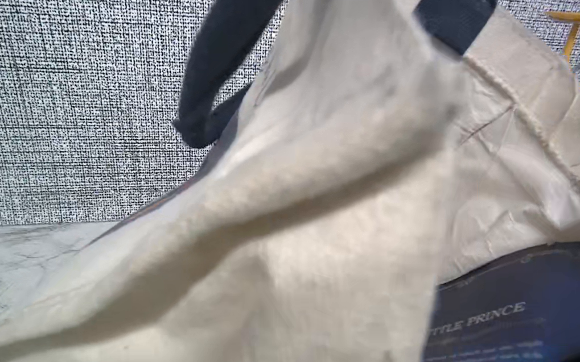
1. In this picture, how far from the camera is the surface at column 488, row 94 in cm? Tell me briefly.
Estimated at 22.8 centimetres.
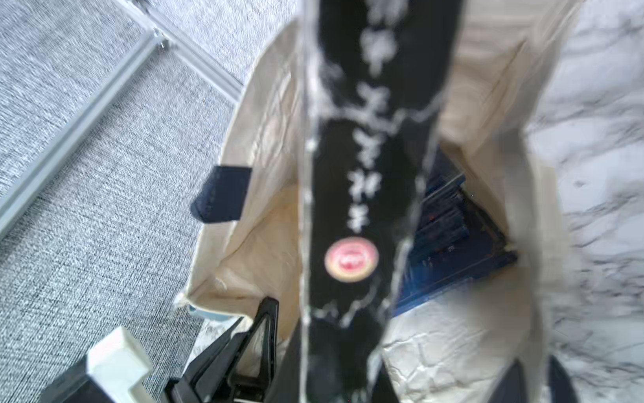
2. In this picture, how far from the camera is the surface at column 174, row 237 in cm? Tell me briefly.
Estimated at 66.5 centimetres.
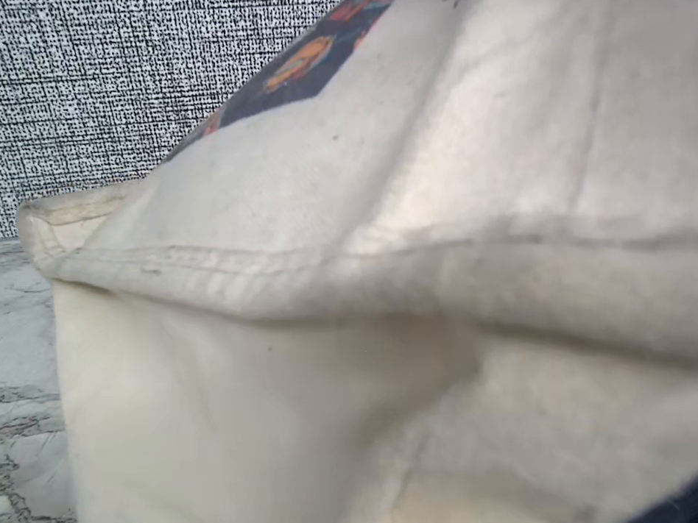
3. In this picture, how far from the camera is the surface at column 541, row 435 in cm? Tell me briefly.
Estimated at 6.2 centimetres.
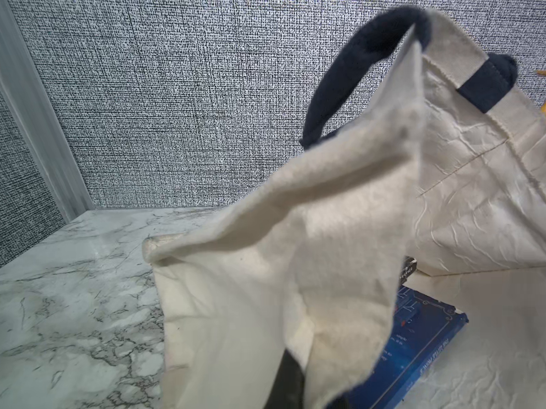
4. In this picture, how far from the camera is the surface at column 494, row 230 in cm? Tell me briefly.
Estimated at 20.1 centimetres.
